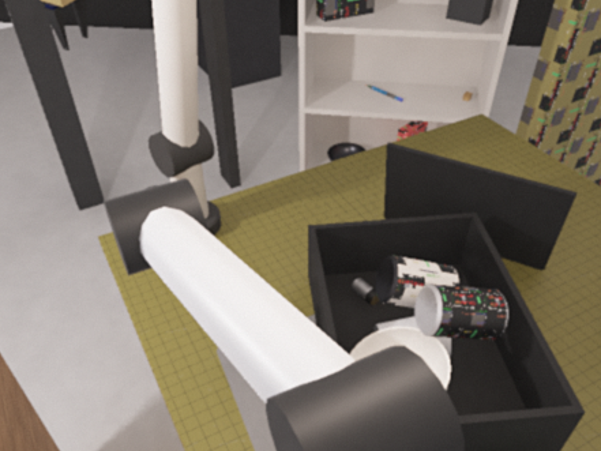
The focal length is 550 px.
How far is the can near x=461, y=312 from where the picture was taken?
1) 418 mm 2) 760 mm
2) 760 mm
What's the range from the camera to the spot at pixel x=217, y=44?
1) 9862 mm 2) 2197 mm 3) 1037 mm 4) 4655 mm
2) 2197 mm
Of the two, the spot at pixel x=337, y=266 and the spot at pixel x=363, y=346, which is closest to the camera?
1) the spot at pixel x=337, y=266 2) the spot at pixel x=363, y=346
2) the spot at pixel x=363, y=346
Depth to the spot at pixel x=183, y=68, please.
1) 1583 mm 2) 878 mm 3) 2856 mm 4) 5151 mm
2) 878 mm
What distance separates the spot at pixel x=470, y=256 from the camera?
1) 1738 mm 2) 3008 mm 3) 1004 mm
3) 1004 mm
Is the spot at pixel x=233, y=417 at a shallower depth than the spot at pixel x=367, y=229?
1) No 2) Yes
2) Yes
